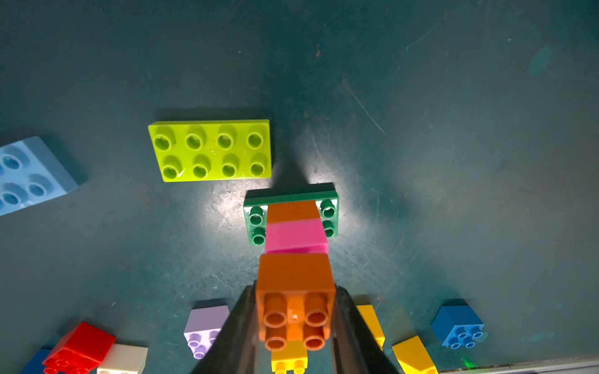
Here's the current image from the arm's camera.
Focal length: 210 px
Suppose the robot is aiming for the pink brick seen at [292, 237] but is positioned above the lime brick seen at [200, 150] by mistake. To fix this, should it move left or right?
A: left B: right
B: right
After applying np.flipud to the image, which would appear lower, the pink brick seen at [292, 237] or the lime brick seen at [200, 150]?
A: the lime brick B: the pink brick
A: the lime brick
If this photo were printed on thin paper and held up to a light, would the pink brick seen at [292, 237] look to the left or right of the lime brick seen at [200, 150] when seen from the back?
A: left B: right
A: left
